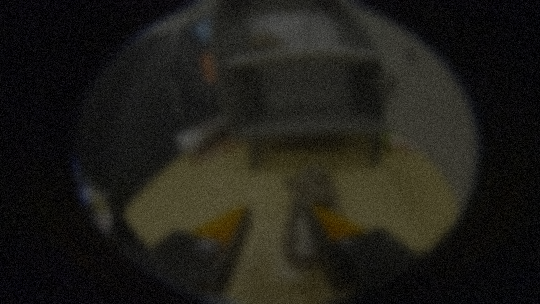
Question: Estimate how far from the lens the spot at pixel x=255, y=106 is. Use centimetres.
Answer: 44.7 centimetres

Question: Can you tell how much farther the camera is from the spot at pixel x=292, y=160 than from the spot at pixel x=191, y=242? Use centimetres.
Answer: 35.3 centimetres

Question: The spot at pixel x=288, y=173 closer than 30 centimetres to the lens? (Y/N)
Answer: N

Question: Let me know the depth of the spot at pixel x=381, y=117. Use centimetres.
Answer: 27.0 centimetres

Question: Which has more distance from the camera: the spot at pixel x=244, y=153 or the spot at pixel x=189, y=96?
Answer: the spot at pixel x=189, y=96

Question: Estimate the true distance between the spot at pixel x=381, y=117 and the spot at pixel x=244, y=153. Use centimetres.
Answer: 47.8 centimetres

